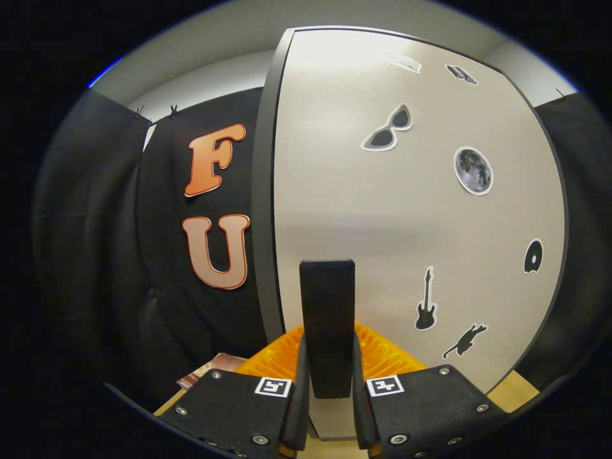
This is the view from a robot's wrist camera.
Judging by eye, the shoe cabinet door seen at x=415, y=210 is 12.7 centimeters from the camera.
The Euclidean distance from the surface at x=443, y=189 to the shoe cabinet door seen at x=415, y=210 measures 3.0 centimeters.
A string stretched from the black upright handle seen at x=327, y=299 to the surface at x=331, y=152 would measure 10.7 centimeters.
The surface at x=485, y=342 lies at a distance from the surface at x=443, y=101 of about 27.2 centimeters.
The black upright handle seen at x=327, y=299 lies at roughly 10.6 centimeters from the camera.
